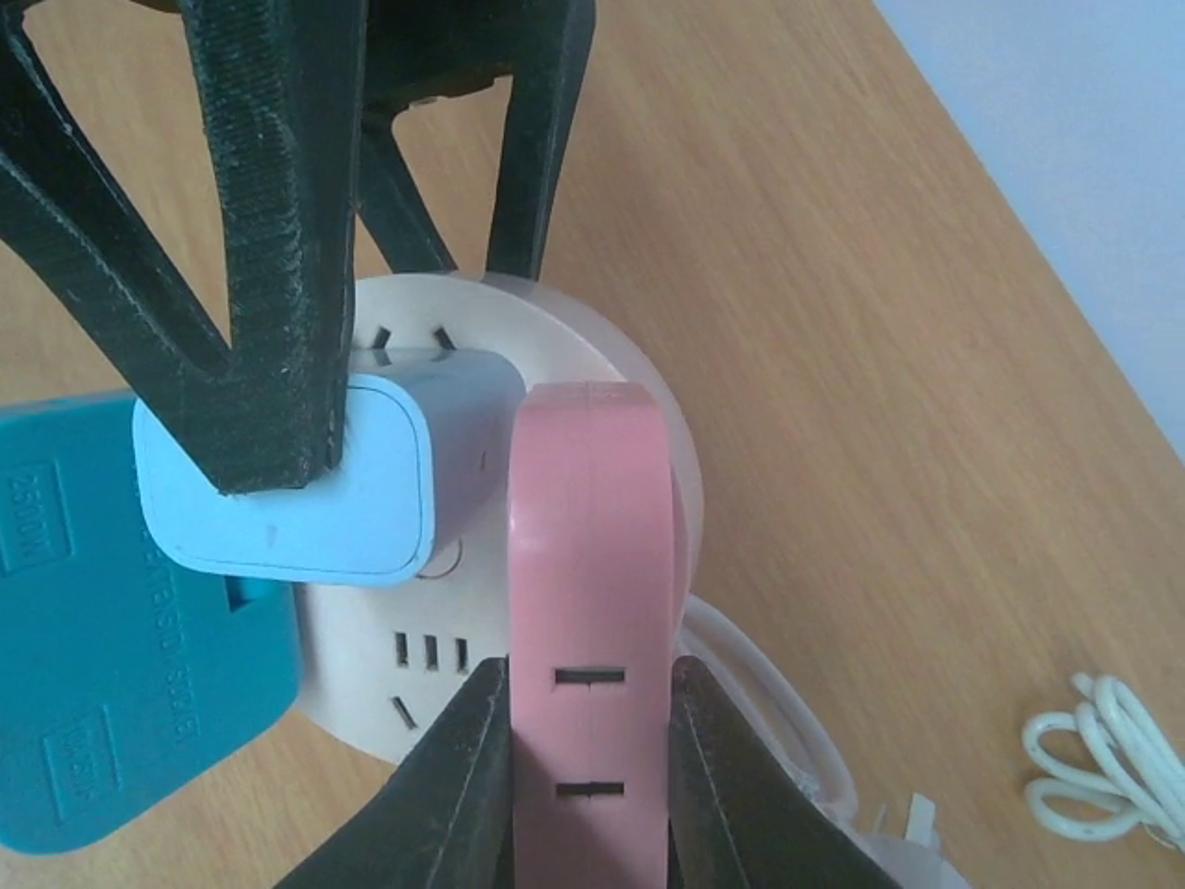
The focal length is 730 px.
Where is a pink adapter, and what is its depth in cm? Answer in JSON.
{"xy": [595, 615], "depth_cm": 8.0}
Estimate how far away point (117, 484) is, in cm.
10.6
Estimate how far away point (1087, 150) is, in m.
0.44
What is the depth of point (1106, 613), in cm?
37.9
